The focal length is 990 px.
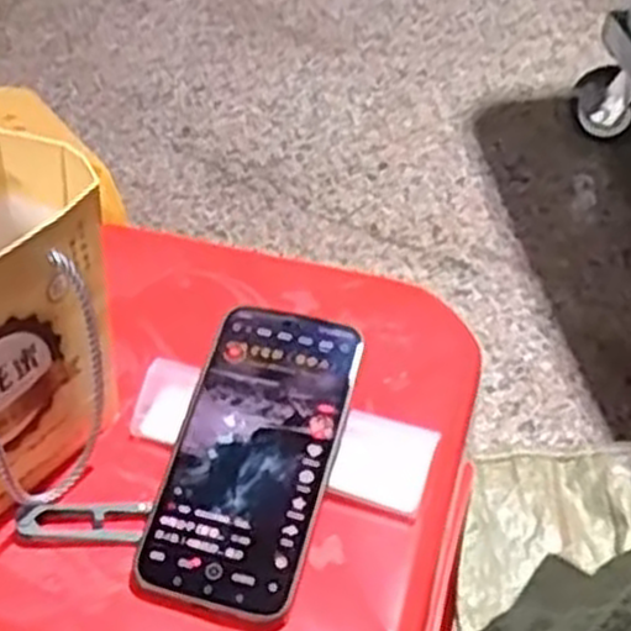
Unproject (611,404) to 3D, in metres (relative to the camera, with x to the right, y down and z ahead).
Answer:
(0.336, 0.107, 1.201)

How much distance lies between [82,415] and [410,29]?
55.82 inches

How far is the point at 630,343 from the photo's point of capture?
1269 mm

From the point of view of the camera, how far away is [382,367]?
558 mm

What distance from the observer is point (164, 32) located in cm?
172.1

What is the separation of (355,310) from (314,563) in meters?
0.181

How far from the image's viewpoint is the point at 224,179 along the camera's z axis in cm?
146.4

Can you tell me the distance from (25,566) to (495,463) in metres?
0.745

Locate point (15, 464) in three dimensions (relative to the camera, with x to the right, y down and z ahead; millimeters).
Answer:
(-141, 70, 446)

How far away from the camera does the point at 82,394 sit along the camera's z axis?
46.8 centimetres

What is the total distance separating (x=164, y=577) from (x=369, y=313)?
0.707 ft

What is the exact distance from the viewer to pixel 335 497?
1.579 feet

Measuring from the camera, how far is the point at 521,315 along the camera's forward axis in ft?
4.252

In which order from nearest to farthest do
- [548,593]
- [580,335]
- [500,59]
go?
[548,593] < [580,335] < [500,59]

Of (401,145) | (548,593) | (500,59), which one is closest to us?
(548,593)

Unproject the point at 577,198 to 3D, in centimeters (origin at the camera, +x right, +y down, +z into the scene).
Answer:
(35.4, -15.6, 146.4)

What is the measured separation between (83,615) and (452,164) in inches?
45.91

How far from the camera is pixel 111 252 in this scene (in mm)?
609

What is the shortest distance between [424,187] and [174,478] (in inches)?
41.45

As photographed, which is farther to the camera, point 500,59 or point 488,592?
point 500,59

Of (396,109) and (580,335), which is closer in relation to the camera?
(580,335)

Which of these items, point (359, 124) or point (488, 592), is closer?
point (488, 592)

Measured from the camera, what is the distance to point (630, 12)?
1424 mm
